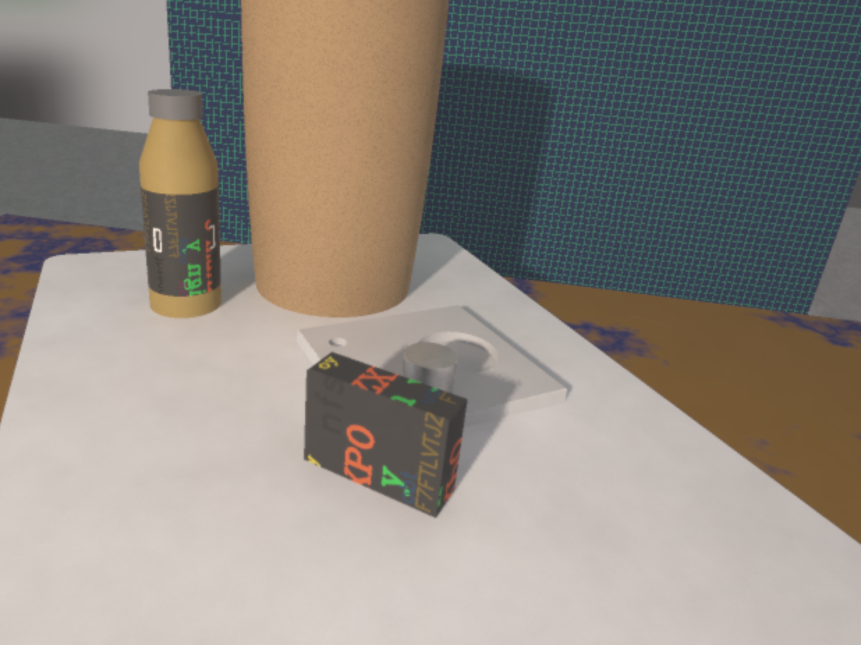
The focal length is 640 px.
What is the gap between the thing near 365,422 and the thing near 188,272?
15 cm.
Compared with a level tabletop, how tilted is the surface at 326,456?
90°.
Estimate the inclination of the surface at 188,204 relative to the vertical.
0°.
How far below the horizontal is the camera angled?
26°.
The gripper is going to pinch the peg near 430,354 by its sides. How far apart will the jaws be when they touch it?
3 cm.
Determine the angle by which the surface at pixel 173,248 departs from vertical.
0°.
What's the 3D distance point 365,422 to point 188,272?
18 cm.
